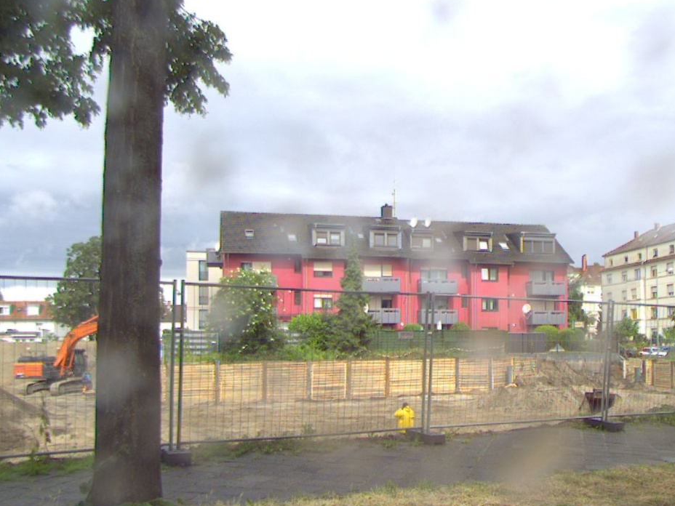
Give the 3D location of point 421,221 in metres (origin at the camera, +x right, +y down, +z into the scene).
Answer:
(8.59, -3.04, 73.28)

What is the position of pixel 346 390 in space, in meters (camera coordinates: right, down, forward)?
(0.62, 8.89, 47.55)

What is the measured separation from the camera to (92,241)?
15.6ft

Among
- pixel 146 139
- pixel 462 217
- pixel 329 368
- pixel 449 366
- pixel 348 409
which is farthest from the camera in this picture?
pixel 462 217

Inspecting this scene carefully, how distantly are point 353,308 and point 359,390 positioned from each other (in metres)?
5.67

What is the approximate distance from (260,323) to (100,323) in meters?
42.0

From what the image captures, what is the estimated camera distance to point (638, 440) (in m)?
9.24

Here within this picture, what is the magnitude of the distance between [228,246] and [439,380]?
22.9 m

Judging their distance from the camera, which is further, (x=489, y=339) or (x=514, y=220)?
(x=514, y=220)

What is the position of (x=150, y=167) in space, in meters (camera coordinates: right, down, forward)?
(-1.26, -0.54, 5.00)

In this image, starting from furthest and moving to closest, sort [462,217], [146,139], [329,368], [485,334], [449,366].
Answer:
1. [462,217]
2. [485,334]
3. [449,366]
4. [329,368]
5. [146,139]

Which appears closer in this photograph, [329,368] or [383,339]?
[329,368]

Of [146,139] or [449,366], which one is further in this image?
[449,366]

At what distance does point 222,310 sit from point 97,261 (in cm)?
4125

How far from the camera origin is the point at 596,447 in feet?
28.9

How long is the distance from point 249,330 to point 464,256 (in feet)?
94.7

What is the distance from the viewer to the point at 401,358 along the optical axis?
49.7 metres

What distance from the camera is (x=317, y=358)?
1841 inches

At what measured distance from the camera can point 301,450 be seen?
8.61m

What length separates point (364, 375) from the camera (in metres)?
48.3

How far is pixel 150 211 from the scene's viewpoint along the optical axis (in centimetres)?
492

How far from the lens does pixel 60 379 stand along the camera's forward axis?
171 feet

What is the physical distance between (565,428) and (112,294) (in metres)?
7.68
